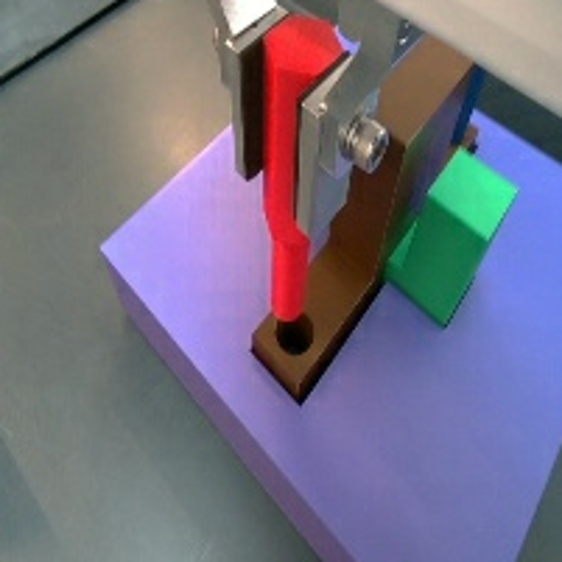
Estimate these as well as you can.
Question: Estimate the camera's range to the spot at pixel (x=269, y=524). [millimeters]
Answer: 237 mm.

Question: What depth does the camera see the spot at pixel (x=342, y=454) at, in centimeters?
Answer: 20.1 cm.

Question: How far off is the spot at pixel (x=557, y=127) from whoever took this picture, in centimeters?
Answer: 33.5 cm.

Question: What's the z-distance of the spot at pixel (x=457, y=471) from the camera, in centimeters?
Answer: 19.8 cm.

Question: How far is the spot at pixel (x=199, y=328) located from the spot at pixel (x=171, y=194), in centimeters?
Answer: 7.4 cm.

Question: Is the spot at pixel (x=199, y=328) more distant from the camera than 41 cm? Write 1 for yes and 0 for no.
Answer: 0

